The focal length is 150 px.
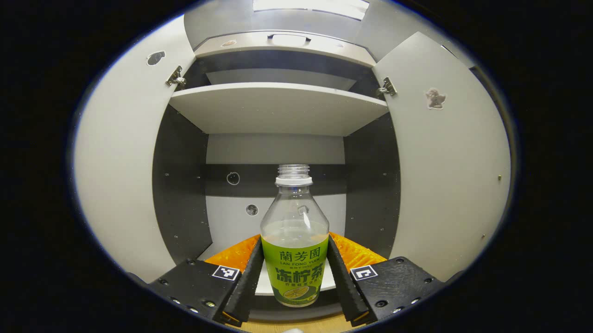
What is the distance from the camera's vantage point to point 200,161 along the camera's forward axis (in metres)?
0.376

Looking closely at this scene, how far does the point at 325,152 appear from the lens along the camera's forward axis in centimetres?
49.9

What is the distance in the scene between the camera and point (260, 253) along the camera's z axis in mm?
107

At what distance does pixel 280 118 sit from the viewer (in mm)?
358

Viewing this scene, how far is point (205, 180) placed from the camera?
0.398 meters

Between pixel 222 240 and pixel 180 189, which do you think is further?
pixel 222 240

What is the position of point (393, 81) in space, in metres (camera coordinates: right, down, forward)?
(0.218, -0.221, 0.221)

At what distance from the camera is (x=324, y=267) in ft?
0.359

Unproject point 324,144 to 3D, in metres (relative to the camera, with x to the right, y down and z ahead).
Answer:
(0.097, -0.094, 0.503)

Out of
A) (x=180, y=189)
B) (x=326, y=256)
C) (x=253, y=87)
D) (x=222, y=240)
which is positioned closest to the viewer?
(x=326, y=256)

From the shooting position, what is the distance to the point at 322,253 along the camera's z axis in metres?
0.102

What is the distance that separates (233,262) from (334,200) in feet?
1.450

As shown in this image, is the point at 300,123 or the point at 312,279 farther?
the point at 300,123

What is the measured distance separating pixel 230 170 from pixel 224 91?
276mm

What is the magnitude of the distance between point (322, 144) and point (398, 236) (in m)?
0.396

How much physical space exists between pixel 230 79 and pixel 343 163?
49.6cm

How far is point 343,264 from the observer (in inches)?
3.05

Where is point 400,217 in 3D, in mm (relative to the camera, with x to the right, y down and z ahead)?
(214, 114, 231)

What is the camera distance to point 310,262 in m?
0.094

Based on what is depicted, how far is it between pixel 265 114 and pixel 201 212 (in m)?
0.363

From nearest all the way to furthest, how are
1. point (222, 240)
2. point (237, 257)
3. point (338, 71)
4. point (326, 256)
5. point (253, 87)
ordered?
1. point (237, 257)
2. point (326, 256)
3. point (253, 87)
4. point (338, 71)
5. point (222, 240)

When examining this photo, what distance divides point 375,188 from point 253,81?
49.1cm
